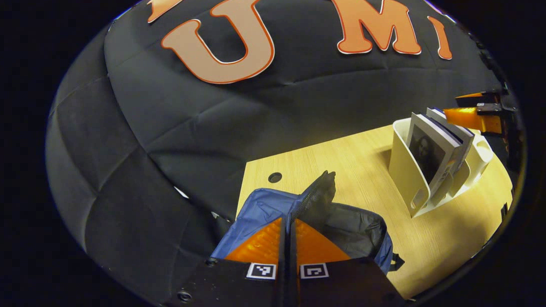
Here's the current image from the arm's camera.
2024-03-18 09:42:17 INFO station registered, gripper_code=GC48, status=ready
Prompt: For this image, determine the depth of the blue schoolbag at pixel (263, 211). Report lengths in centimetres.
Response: 39.1 centimetres

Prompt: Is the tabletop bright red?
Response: No

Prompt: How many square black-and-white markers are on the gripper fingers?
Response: Two

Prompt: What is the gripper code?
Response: GC48

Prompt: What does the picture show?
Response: A gripper with orange fingers reaches toward a blue bag on a light wooden table, with a pale holder of books or magazines to the right and large orange-edged letters on a black backdrop.

